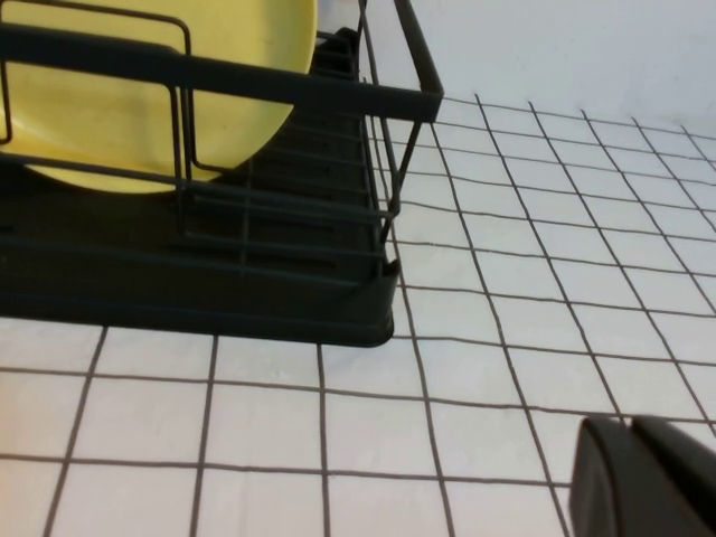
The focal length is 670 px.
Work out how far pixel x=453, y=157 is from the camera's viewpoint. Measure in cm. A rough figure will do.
46 cm
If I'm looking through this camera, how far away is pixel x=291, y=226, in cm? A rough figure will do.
35 cm
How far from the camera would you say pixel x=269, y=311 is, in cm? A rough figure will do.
30 cm
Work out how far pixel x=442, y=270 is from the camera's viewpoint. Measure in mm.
370 mm
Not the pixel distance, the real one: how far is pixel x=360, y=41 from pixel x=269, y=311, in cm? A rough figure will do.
28 cm
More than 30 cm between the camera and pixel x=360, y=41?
yep
